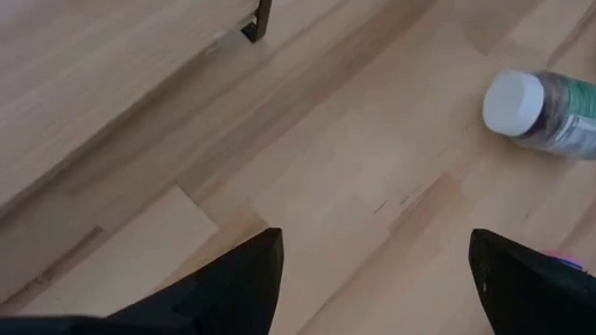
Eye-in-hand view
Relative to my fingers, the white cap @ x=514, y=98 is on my right.
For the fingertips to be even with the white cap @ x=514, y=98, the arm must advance 20.2 centimeters.
